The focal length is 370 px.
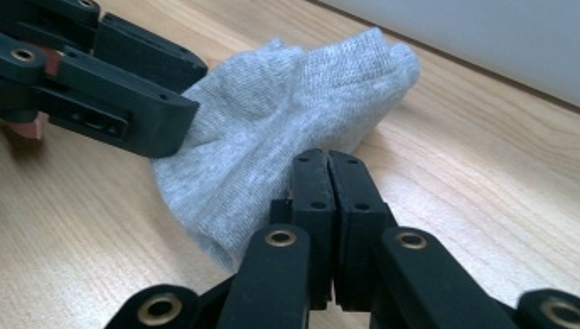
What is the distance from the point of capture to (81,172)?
152 millimetres

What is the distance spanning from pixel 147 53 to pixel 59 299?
0.089 metres

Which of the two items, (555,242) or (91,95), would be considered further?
(555,242)

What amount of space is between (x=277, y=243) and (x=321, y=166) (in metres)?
0.029

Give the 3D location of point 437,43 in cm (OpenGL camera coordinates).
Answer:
(6.7, 5.5, -16.5)

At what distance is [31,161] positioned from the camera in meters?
0.158

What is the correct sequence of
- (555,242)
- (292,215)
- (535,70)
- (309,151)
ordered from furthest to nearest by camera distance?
(535,70) → (555,242) → (309,151) → (292,215)

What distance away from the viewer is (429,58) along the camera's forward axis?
6.73 inches

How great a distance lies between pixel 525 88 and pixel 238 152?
130mm

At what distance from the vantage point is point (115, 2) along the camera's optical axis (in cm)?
21.8

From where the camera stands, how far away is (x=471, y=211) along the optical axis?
0.129 meters

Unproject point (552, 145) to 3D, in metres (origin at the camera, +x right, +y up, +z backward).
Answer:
(0.102, 0.007, -0.140)

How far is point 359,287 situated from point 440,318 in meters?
0.027

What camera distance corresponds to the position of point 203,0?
0.693 ft

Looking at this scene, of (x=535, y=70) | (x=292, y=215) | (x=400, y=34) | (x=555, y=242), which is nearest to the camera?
(x=292, y=215)

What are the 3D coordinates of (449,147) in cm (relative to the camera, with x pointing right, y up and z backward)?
(6.3, 0.7, -14.4)

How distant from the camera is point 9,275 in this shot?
13.0 centimetres

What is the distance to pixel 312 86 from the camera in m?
0.096

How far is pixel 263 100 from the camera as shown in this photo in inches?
4.19

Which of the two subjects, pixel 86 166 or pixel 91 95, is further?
pixel 86 166

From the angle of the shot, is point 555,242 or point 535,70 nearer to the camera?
point 555,242

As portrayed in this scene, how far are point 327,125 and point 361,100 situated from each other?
1.1cm

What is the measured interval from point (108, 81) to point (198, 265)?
0.067 m
